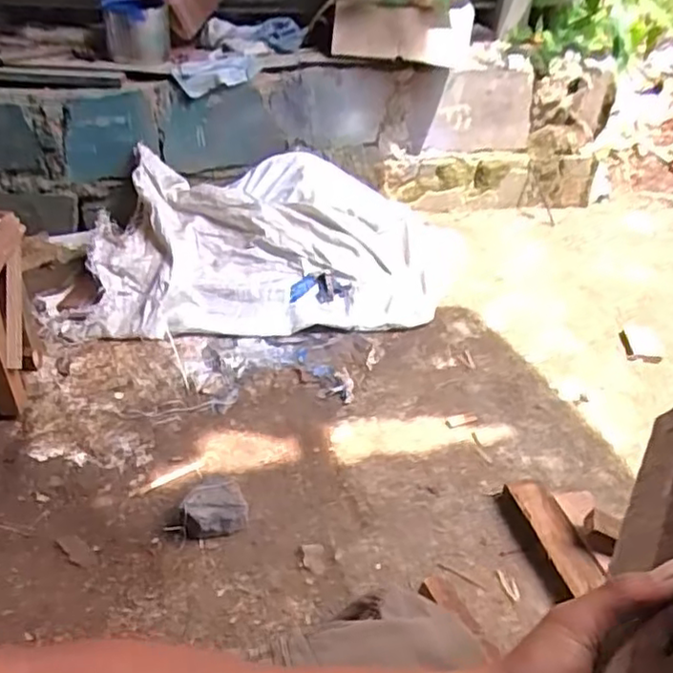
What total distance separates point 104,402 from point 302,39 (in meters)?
1.069

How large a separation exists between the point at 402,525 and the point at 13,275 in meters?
0.779

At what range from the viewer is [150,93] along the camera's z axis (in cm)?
154.7

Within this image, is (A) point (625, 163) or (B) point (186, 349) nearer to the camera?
(B) point (186, 349)

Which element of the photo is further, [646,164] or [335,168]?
[646,164]

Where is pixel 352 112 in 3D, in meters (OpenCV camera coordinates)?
(0.031, -0.539, 1.697)

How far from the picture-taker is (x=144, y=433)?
1141mm

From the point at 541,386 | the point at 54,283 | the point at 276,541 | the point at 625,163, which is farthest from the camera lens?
the point at 625,163

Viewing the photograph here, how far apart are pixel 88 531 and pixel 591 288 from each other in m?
1.248

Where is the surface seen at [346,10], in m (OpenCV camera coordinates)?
(0.012, -0.754, 1.659)

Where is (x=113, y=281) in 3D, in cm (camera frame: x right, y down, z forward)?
(-48.4, -11.5, 138.5)

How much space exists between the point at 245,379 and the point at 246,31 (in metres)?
0.950

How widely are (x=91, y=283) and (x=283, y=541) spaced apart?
0.789 m

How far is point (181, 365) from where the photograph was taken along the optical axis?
129.8 cm

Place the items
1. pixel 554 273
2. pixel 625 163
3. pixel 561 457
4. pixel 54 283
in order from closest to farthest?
pixel 561 457, pixel 54 283, pixel 554 273, pixel 625 163

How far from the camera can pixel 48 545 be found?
0.966 metres

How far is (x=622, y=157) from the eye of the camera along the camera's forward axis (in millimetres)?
2181

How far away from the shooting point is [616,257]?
1.753m

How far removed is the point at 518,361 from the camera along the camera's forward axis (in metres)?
1.367

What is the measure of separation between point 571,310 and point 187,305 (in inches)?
33.74

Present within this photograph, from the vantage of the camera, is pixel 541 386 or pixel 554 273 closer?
pixel 541 386

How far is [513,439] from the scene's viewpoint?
3.925 ft

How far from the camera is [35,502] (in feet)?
3.382
